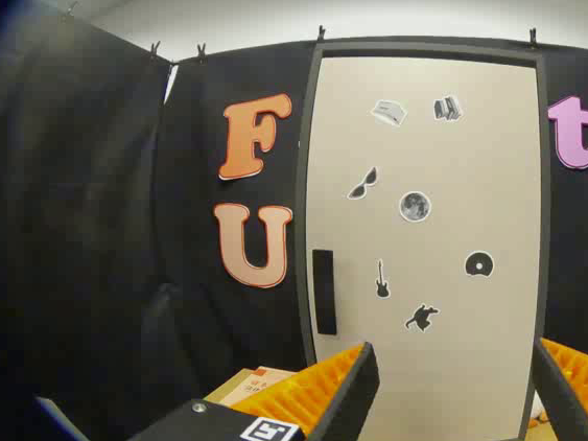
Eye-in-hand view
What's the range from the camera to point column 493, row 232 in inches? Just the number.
16.1
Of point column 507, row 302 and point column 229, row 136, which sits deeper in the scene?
point column 229, row 136
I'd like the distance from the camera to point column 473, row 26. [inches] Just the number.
39.6
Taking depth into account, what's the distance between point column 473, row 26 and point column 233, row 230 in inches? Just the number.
48.8
